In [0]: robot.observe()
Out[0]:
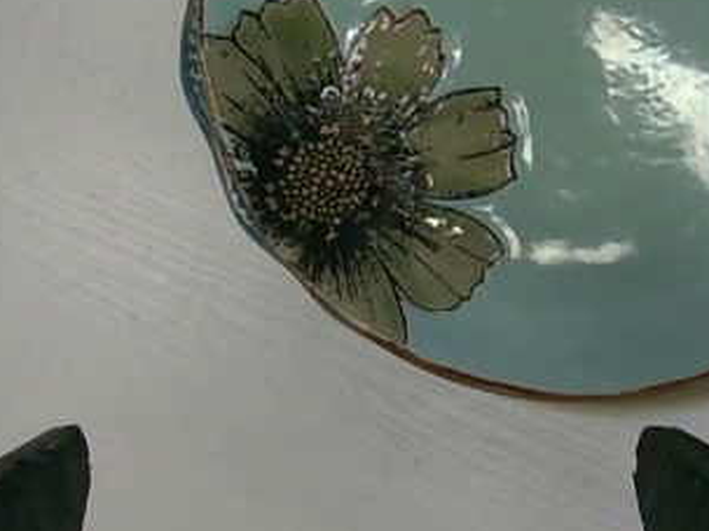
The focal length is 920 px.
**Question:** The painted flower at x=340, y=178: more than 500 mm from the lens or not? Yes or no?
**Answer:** no

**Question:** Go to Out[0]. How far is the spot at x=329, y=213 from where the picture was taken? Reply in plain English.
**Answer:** It's 255 mm away.

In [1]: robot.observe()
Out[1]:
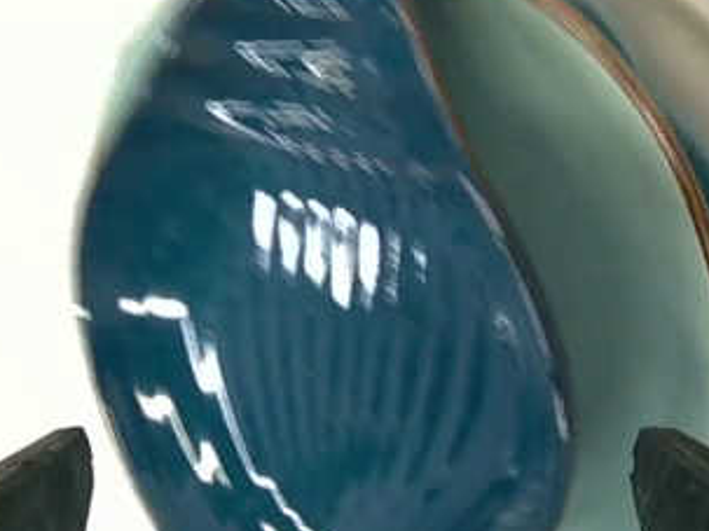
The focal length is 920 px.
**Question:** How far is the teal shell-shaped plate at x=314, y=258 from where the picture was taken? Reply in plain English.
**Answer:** The depth is 217 mm.

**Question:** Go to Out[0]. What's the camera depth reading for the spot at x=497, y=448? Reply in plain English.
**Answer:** I'd estimate 310 mm.

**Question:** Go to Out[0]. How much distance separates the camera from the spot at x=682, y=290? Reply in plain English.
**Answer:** It's roughly 231 mm from the lens.

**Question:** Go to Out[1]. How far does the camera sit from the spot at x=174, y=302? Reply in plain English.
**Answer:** It's 252 mm away.

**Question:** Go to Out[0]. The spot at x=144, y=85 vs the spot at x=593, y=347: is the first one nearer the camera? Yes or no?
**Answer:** no

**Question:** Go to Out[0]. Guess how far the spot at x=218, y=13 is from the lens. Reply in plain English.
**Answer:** Estimated at 253 mm.

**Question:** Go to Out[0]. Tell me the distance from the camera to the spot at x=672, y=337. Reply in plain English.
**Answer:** About 231 mm.

